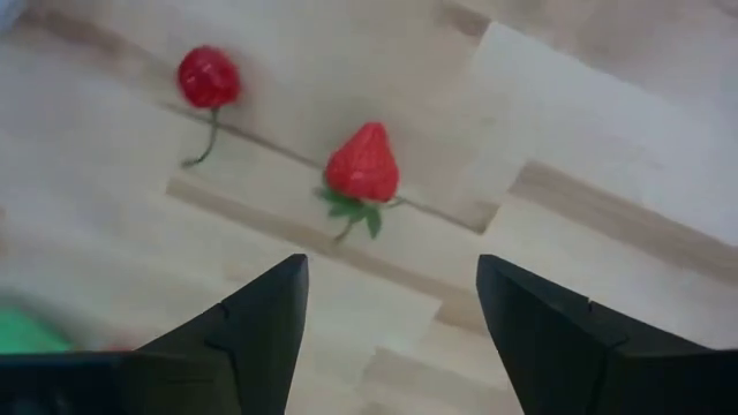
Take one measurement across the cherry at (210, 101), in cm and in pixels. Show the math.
Real span ≈ 4.5 cm
Edges: (208, 46), (213, 146)
Span in the image = √((213 − 208)² + (146 − 46)²) = 100 px
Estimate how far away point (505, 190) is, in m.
0.178
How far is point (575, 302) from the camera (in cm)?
7.5
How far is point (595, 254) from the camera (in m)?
0.188
